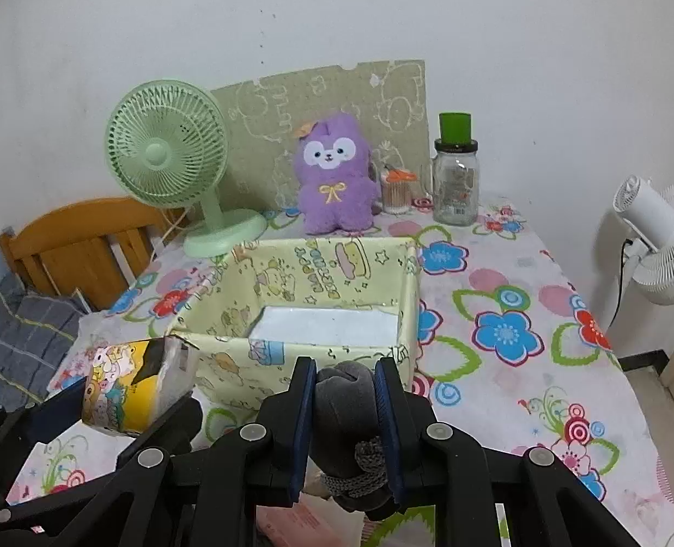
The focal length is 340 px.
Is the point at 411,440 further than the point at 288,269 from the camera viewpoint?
No

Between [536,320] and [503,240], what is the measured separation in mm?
185

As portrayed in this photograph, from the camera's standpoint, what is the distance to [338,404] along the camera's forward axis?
9.6 cm

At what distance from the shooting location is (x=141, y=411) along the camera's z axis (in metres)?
0.117

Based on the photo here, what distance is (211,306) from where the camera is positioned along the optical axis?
306 millimetres

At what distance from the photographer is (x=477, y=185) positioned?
500 millimetres

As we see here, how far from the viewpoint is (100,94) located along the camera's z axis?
1.869 ft

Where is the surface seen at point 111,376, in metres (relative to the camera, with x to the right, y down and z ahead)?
(-0.113, 0.051, 0.135)

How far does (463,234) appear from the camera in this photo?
0.508 meters

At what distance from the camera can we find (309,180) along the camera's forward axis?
0.557 m

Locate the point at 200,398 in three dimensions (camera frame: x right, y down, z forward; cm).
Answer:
(-14.1, 12.8, 30.8)

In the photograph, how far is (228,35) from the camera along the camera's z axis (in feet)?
1.665

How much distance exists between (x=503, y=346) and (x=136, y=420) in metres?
0.322

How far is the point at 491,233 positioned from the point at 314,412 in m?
0.492

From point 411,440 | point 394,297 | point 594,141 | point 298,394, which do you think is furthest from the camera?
point 594,141

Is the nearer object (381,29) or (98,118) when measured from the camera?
(381,29)

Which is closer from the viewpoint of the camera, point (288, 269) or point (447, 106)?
point (288, 269)

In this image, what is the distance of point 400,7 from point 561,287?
539 millimetres

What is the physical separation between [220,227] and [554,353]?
0.576 m

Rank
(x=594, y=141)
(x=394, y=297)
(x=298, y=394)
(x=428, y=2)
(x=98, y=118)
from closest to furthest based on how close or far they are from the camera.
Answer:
1. (x=298, y=394)
2. (x=394, y=297)
3. (x=428, y=2)
4. (x=594, y=141)
5. (x=98, y=118)

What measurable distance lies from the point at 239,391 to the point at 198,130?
1.184ft

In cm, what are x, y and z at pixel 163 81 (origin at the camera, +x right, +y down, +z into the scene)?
(-25.0, -27.8, 37.8)

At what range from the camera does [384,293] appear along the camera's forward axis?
1.149 ft
